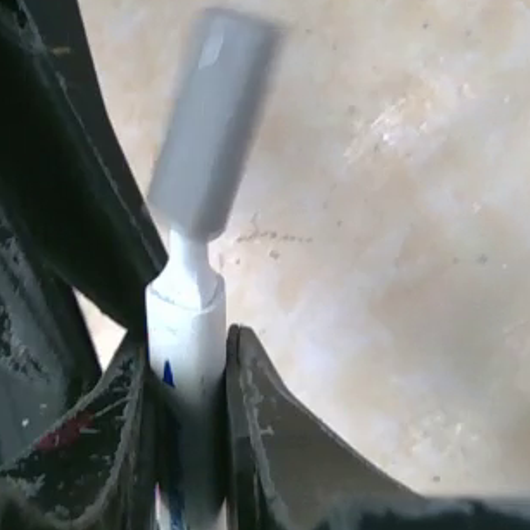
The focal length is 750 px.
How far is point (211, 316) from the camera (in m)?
0.110
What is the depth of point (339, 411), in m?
0.258
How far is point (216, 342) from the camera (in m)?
0.112
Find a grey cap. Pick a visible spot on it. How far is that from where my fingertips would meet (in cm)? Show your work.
Where the fingertips would meet: pixel (199, 345), depth ≈ 14.9 cm
Grey cap: pixel (232, 38), depth ≈ 9.3 cm
Ahead = object depth - fingertip depth = 9.3 - 14.9 = -5.6 cm
Right of the fingertips ≈ 0.6 cm
Down from the fingertips ≈ -4.6 cm
Distance = sqrt(ahead^2 + right^2 + down^2) = sqrt((-5.6)^2 + 0.6^2 + (-4.6)^2) = 7.3 cm
